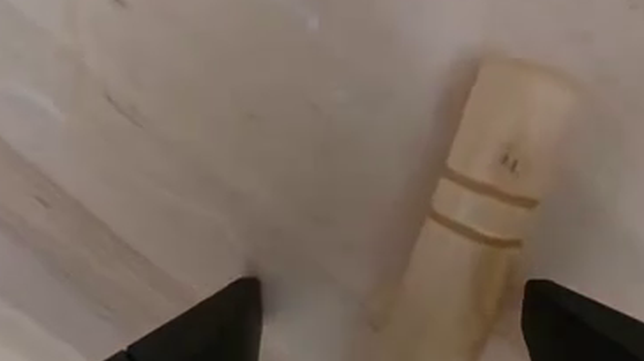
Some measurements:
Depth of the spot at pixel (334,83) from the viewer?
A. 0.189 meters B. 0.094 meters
B. 0.094 meters
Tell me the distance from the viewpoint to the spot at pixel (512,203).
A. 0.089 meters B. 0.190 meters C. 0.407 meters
A. 0.089 meters
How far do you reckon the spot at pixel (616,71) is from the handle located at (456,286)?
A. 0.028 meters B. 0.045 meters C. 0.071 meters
B. 0.045 meters
